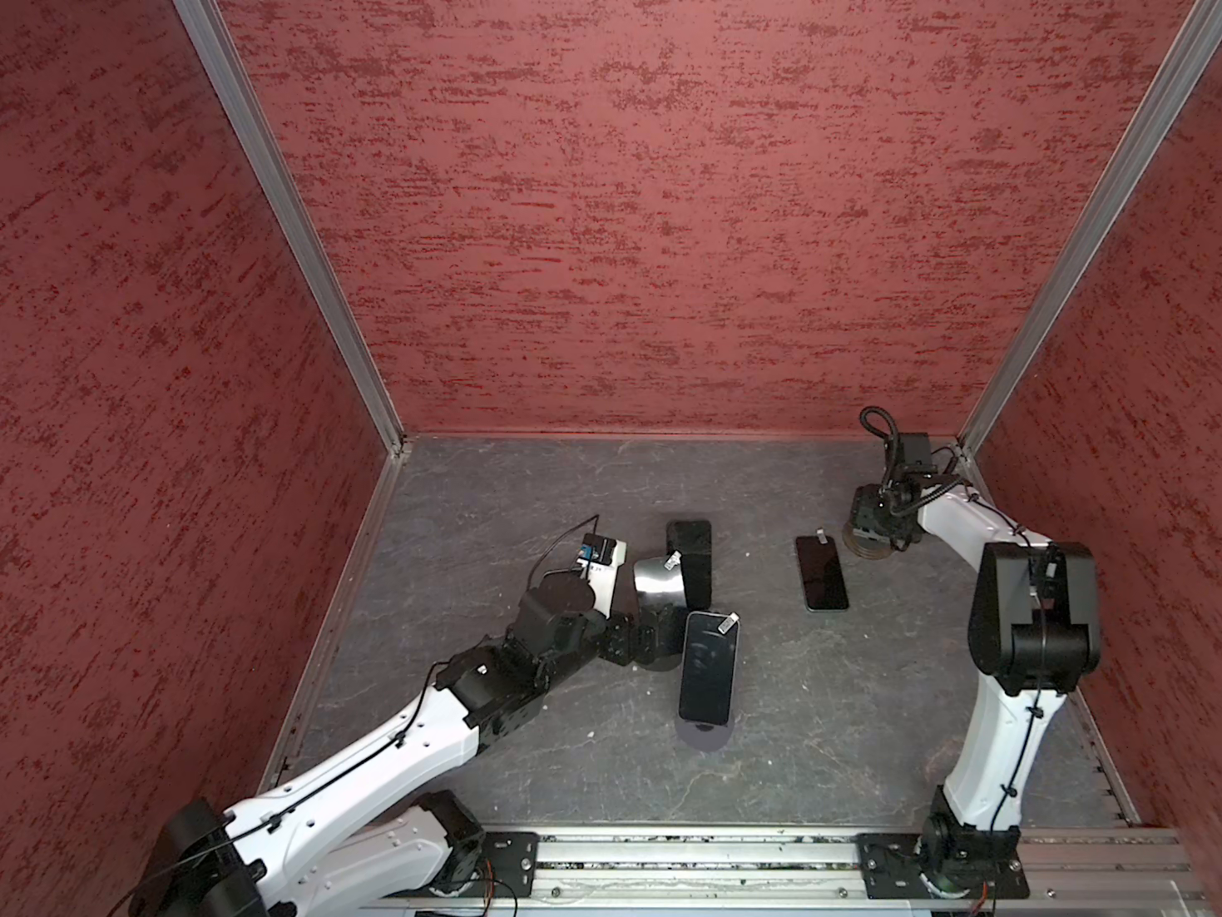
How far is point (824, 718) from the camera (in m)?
0.88
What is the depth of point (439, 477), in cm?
117.2
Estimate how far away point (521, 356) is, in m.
1.11
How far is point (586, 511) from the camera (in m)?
1.12
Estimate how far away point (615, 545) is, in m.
0.69
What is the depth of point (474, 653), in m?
0.58
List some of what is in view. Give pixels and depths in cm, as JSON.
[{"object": "purple phone stand", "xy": [705, 736], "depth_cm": 86.0}, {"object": "black phone on rear stand", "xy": [695, 539], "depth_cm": 93.8}]
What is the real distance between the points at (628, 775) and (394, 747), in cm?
42.1
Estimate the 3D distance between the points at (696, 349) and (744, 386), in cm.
13.0
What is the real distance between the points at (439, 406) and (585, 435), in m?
0.30
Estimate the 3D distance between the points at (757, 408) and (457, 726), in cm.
86.7
